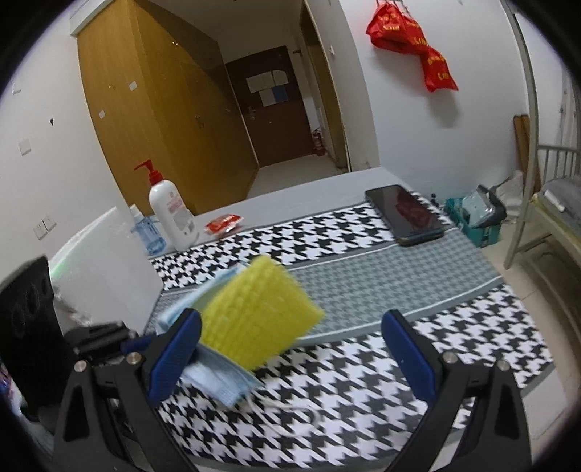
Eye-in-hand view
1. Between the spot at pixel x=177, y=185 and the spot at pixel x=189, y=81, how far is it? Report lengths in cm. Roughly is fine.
118
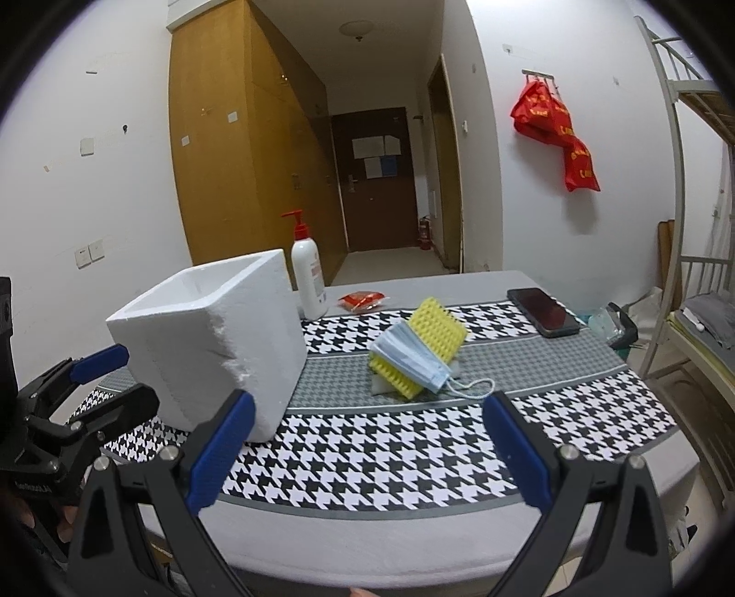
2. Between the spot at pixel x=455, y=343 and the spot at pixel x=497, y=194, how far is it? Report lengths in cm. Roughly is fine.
127
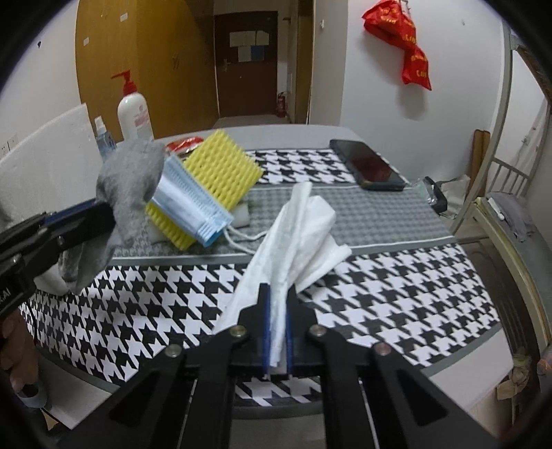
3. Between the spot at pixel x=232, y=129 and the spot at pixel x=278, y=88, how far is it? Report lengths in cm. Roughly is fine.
344
